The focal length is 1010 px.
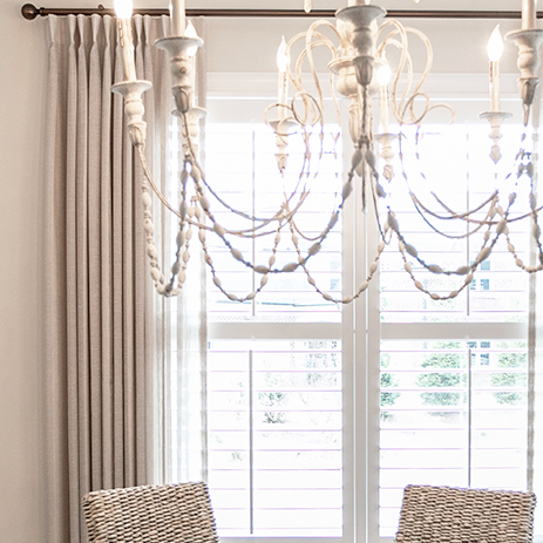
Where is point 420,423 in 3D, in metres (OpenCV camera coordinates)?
(0.57, 0.58, 3.79)

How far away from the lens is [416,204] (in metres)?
1.76

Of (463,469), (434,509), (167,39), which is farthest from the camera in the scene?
(463,469)

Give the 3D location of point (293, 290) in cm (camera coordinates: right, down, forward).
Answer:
(9, 8, 386)

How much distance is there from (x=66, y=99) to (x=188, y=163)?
221 cm

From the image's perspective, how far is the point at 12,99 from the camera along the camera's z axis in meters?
3.95

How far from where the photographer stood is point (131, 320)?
378 cm

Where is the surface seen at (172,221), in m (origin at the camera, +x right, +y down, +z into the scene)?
(-0.36, -0.18, 3.84)

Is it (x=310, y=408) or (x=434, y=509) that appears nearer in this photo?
(x=434, y=509)

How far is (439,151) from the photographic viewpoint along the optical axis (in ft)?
12.6

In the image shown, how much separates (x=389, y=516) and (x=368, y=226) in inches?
43.8

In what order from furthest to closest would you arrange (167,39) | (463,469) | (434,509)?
(463,469) > (434,509) > (167,39)

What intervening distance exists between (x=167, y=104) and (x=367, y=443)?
1.47m

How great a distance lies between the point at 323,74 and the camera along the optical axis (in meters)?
3.91

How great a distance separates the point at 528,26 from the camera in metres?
1.64

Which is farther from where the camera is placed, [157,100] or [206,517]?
[157,100]

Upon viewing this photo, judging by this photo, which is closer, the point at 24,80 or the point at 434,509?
the point at 434,509

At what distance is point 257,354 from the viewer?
3.86 meters

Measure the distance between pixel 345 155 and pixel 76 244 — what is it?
110 cm

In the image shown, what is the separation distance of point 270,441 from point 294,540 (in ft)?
1.28

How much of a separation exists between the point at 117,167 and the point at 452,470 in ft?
5.54

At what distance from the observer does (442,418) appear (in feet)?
12.4

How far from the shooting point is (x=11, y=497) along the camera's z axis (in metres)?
3.85
